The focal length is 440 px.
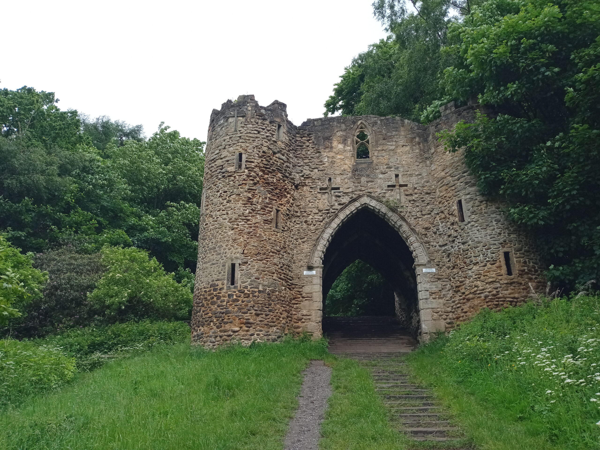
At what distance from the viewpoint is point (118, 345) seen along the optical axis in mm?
13867

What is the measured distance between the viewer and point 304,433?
263 inches

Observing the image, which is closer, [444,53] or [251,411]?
[251,411]

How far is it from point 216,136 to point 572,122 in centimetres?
1023

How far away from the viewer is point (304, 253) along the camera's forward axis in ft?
47.7

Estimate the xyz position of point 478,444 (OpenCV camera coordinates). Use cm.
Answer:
(240, 294, 596)

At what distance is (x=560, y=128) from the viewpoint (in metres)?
12.0

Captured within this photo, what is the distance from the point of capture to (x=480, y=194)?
13.3 m

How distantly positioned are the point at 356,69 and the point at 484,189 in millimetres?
17622

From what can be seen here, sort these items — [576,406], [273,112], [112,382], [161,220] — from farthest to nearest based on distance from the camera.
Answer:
[161,220], [273,112], [112,382], [576,406]

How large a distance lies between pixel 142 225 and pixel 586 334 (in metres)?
20.4

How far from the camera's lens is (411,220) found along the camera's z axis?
1466 centimetres

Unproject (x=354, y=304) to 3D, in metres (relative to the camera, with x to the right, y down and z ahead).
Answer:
(3.06, 4.45, 24.89)

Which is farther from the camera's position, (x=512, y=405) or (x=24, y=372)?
(x=24, y=372)

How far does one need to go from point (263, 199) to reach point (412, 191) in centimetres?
507

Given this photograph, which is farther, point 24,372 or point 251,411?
point 24,372

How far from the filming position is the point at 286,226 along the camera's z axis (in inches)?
567

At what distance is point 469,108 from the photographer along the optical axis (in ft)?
46.6

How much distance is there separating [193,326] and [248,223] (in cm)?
346

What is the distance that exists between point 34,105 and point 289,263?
19.2 meters

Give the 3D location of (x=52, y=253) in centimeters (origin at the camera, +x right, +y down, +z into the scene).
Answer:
(-980, 114, 1762)

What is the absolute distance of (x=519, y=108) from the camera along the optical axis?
1327 centimetres

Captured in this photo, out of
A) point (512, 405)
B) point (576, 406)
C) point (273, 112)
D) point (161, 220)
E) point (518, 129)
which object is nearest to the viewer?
point (576, 406)
